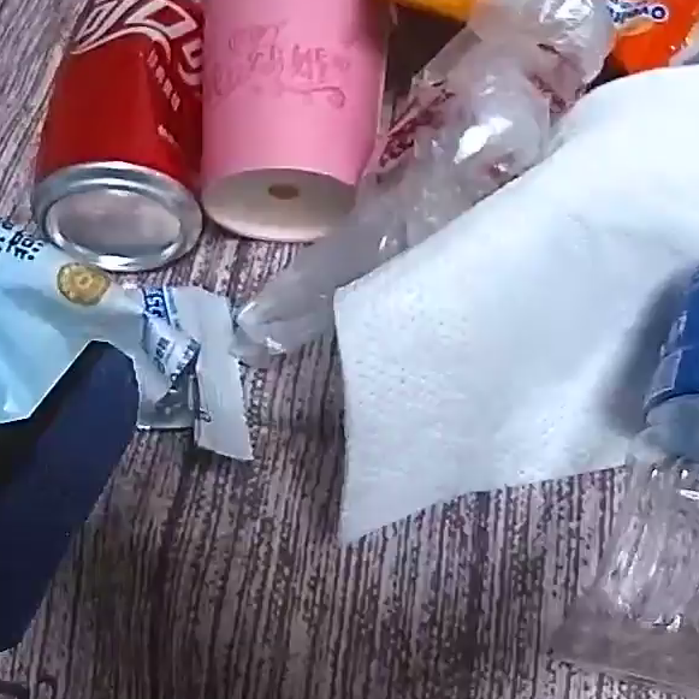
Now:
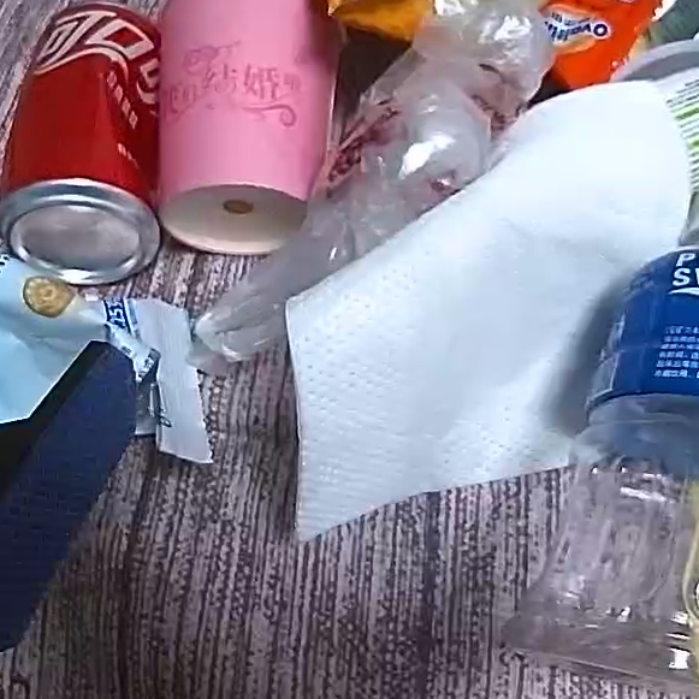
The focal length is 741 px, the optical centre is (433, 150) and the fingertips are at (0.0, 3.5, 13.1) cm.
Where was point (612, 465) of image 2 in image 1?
[672, 467]
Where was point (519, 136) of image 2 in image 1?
[577, 121]
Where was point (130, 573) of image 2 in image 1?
[164, 572]
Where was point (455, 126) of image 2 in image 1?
[513, 109]
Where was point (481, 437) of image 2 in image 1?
[535, 435]
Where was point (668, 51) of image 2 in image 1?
out of view
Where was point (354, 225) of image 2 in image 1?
[406, 213]
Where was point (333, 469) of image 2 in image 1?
[380, 468]
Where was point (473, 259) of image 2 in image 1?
[530, 250]
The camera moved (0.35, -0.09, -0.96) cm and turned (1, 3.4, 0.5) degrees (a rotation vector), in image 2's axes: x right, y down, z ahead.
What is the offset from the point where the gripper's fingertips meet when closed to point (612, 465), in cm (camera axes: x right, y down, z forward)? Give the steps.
Same point in image 1: (672, 467)
Lens distortion: too large to triangulate
Depth ≈ 20.8 cm
Right of the camera ≈ 5.5 cm
Down from the camera ≈ 9.7 cm
From the fingertips = (right, down, depth) − fingertips = (5.5, 9.7, 20.8) − (0.0, 3.5, 13.1) = (5.5, 6.2, 7.7) cm
Between the fingers? no
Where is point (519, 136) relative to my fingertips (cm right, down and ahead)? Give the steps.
Same point in image 1: (577, 121)
Lens distortion: too large to triangulate
Depth ≈ 21.8 cm
Right of the camera = (x − centre x) × depth / focal length = (519 − 433) × 21.8 / 741 = 2.5 cm
Down from the camera = (y − centre y) × depth / focal length = (136 − 150) × 21.8 / 741 = -0.4 cm
From the fingertips = (right, down, depth) − fingertips = (2.5, -0.4, 21.8) − (0.0, 3.5, 13.1) = (2.5, -3.9, 8.7) cm
Between the fingers? no
